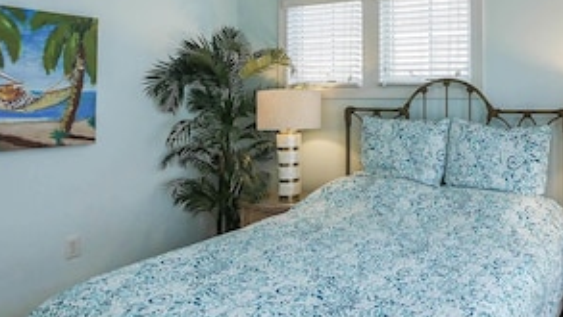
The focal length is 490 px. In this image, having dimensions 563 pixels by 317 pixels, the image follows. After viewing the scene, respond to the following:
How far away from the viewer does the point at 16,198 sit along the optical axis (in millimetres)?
3392

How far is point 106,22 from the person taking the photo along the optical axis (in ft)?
12.0

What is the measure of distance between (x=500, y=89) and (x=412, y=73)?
2.17ft

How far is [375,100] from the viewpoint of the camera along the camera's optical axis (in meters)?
3.59

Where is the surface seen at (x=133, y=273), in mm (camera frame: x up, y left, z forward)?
(-428, 527, 2196)

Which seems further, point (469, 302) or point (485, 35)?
point (485, 35)

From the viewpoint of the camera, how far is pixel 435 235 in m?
2.33

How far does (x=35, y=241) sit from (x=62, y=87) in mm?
929

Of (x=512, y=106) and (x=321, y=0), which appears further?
(x=321, y=0)

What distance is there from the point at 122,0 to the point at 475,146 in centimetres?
264

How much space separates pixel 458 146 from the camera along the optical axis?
9.39 feet

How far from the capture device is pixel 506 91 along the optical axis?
295cm

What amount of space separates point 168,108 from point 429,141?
207 centimetres

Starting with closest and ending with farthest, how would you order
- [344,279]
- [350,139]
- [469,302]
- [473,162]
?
[469,302]
[344,279]
[473,162]
[350,139]

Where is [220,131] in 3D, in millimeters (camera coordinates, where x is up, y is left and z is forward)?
(229, 426, 4078)

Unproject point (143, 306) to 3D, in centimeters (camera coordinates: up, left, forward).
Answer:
(-48, 42, 189)

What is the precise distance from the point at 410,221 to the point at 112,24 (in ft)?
8.10

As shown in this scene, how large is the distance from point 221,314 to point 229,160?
7.55 feet

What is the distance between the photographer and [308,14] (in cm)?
393

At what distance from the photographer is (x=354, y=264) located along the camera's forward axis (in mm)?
2096

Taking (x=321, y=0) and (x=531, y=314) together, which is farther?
(x=321, y=0)

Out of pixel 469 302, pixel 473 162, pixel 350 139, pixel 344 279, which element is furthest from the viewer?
pixel 350 139

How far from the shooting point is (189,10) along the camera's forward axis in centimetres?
411
